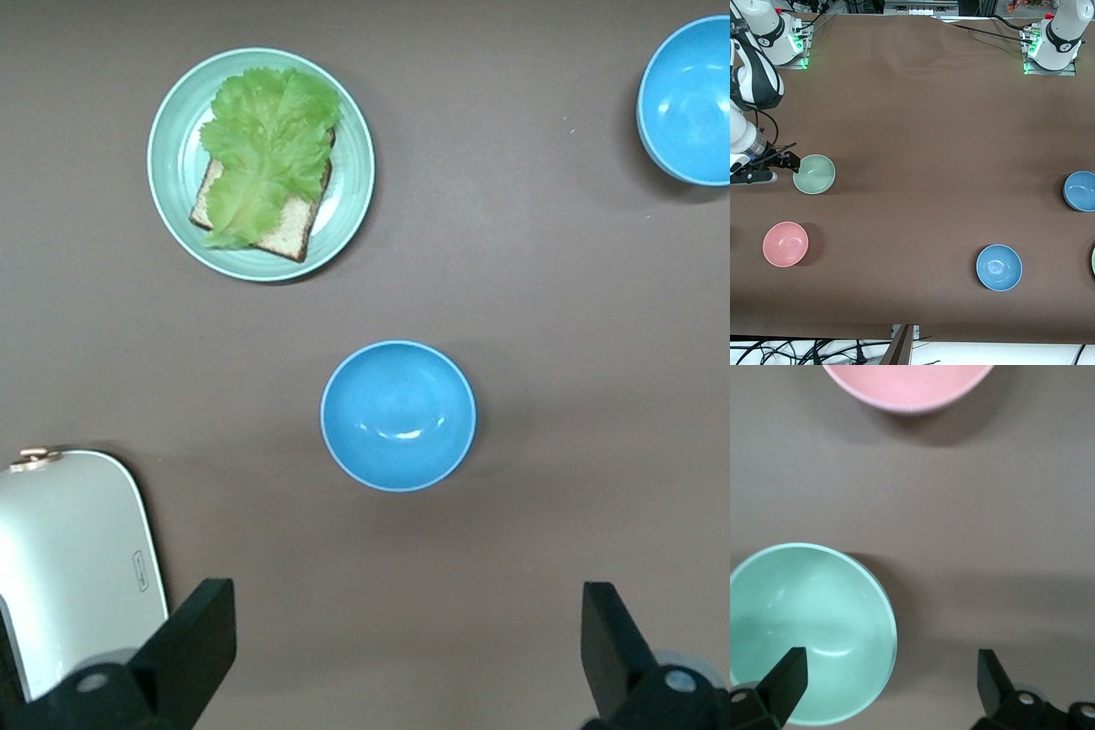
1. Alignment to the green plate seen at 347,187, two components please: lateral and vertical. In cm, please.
Centering the claw on the green plate seen at 347,187 means moving it 8.2 cm to the left and 19.6 cm up.
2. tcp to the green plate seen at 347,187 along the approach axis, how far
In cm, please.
Moving straight along its axis, the tool tip reaches the level of the green plate seen at 347,187 after 38.9 cm.
